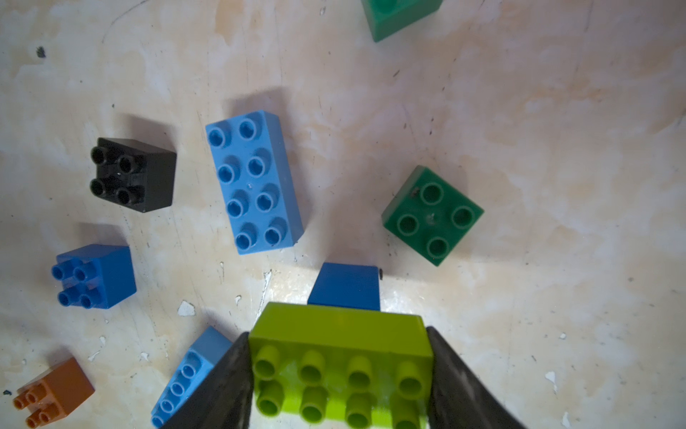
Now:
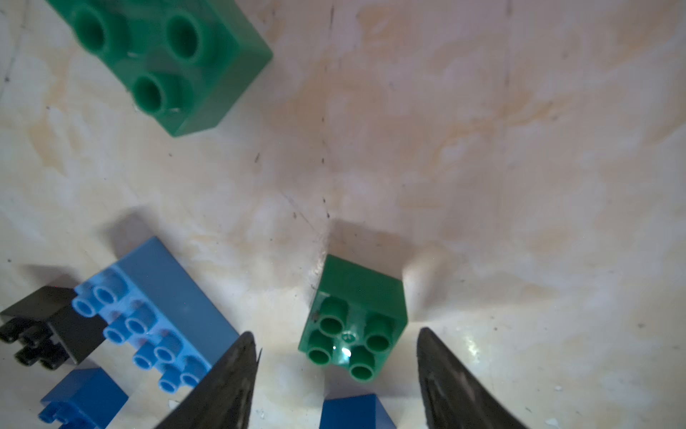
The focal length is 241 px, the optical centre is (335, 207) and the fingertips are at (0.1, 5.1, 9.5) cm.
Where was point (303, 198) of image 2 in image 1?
[418, 113]
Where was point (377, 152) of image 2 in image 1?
[483, 93]
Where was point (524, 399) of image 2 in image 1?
[533, 345]
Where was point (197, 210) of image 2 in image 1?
[327, 102]
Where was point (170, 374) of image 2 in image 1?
[253, 227]
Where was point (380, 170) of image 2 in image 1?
[480, 107]
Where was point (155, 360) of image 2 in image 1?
[249, 208]
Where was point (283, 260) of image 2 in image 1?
[378, 163]
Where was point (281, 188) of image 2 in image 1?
[404, 101]
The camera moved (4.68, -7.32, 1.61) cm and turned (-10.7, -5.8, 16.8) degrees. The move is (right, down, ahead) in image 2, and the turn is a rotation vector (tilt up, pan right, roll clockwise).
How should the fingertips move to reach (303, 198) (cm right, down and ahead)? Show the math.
In image 1: (418, 113)
Lens distortion: small
Without the rotation = (418, 113) rotated by (10.7, 5.8, -16.8) degrees = (414, 24)
Parallax in y = 24 - 198 = -174 px
Pixels from centre = 24 - 207 = -183 px
Depth = (focal length * move down - pixels from centre * move ahead) / parallax = (241 * (-7.32) - (-183) * 1.61) / (-174) = (-1764.12 - (-294.63)) / (-174) = -1469.49 / (-174) = 8.4 cm
Right of the camera = (x - centre x) * depth / focal length = (303 - 335) * 8.4 / 241 = -1.1 cm
Down from the camera = (y - centre y) * depth / focal length = (198 - 207) * 8.4 / 241 = -0.3 cm
From the fingertips = (right, down, depth) - fingertips = (-1.1, -0.3, 8.4) - (0.1, 5.1, 9.5) = (-1.2, -5.4, -1.1) cm
Between the fingers? no
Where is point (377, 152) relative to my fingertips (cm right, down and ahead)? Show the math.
In image 1: (483, 93)
Lens distortion: small
Without the rotation = (483, 93) rotated by (10.7, 5.8, -16.8) degrees = (487, -32)
Parallax in y = -32 - 152 = -184 px
Pixels from centre = -32 - 207 = -239 px
Depth = (focal length * move down - pixels from centre * move ahead) / parallax = (241 * (-7.32) - (-239) * 1.61) / (-184) = (-1764.12 - (-384.79)) / (-184) = -1379.33 / (-184) = 7.5 cm
Right of the camera = (x - centre x) * depth / focal length = (377 - 335) * 7.5 / 241 = 1.3 cm
Down from the camera = (y - centre y) * depth / focal length = (152 - 207) * 7.5 / 241 = -1.7 cm
From the fingertips = (right, down, depth) - fingertips = (1.3, -1.7, 7.5) - (0.1, 5.1, 9.5) = (1.2, -6.8, -2.0) cm
Between the fingers? no
